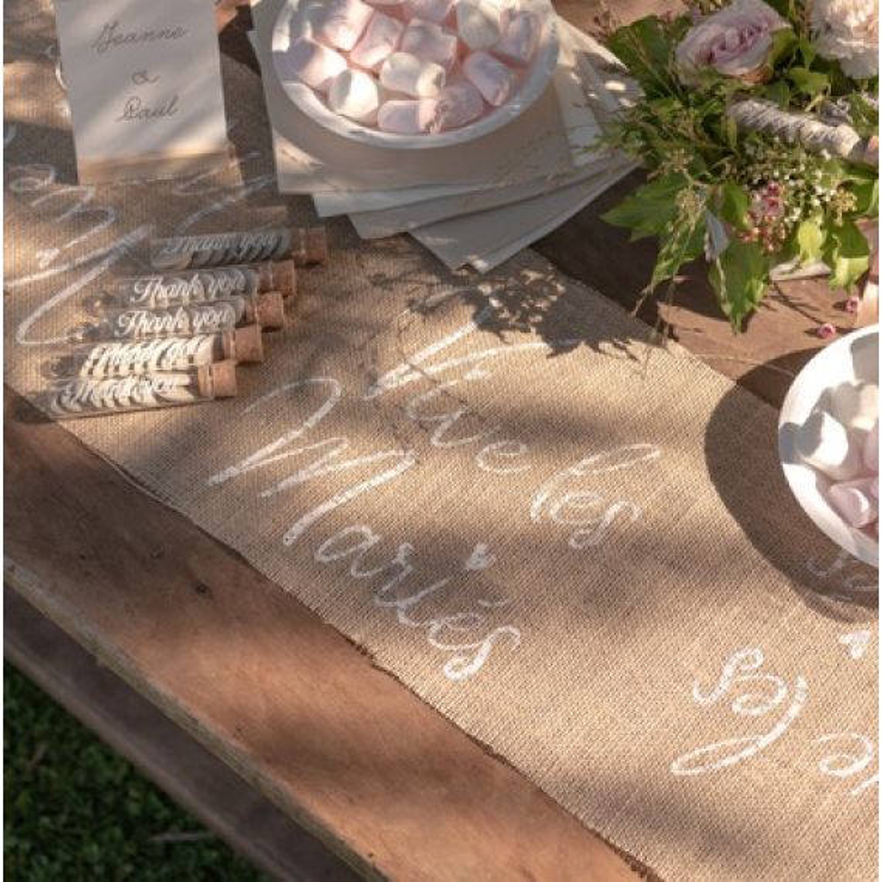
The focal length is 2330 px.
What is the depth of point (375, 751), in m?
1.393
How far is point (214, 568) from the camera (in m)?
1.460
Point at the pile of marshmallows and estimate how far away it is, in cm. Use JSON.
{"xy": [847, 452], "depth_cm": 139.8}
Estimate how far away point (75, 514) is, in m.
1.486
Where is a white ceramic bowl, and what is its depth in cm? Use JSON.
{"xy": [797, 412], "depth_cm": 144.0}
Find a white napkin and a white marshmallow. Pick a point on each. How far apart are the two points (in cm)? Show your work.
White napkin: pixel (511, 223), depth: about 158.4 cm
White marshmallow: pixel (828, 447), depth: about 139.8 cm
Gap in the image plane: about 24.0 cm
Depth gap = 158.4 - 139.8 = 18.6 cm
Total distance = sqrt(gap in the image plane^2 + depth gap^2) = sqrt(24.0^2 + 18.6^2) = 30.4 cm
